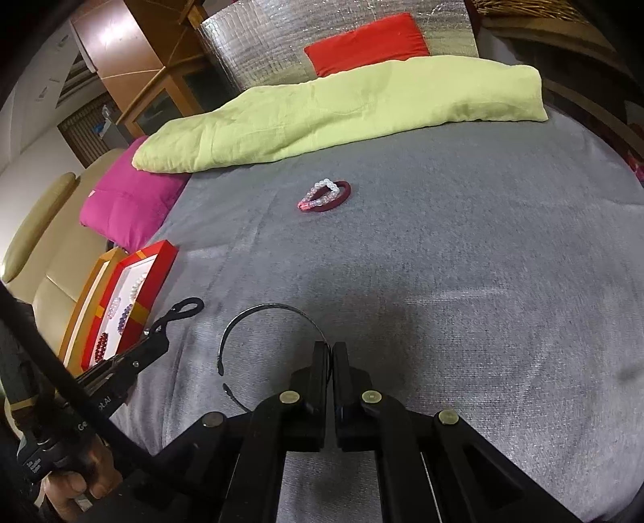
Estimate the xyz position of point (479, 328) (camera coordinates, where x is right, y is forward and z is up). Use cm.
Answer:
(9.7, 13.3, -2.8)

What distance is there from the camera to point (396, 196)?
9.07 inches

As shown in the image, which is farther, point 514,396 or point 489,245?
point 489,245

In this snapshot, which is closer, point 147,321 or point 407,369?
point 407,369

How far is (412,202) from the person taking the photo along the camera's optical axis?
21.8 cm

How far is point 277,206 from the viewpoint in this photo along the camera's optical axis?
0.304 m

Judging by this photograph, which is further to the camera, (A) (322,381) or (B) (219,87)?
(B) (219,87)

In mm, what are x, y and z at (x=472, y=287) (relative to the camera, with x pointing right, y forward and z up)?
(101, 150, -2)

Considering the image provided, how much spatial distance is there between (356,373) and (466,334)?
8.4 centimetres

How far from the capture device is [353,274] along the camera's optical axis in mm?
195

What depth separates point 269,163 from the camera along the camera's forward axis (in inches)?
16.56

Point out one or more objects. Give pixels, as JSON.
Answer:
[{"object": "thin dark open bangle", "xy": [265, 322]}]

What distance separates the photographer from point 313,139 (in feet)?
1.208

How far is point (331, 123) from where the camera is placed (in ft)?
1.143

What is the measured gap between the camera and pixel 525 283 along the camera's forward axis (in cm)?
13.4

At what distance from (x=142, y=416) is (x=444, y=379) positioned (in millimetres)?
300

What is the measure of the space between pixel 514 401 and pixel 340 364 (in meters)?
0.107
